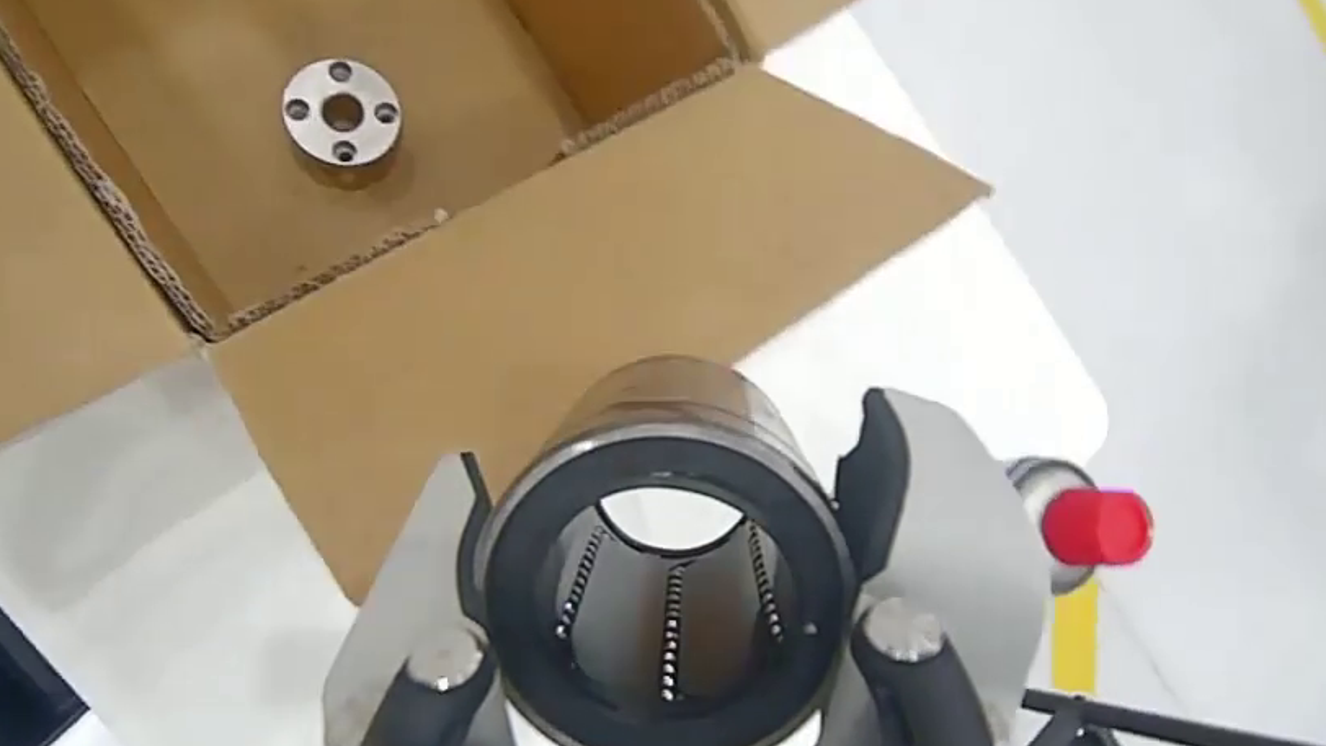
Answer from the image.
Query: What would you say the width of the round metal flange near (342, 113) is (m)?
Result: I'd put it at 0.055 m.
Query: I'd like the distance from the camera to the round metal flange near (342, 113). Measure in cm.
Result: 39.3 cm.
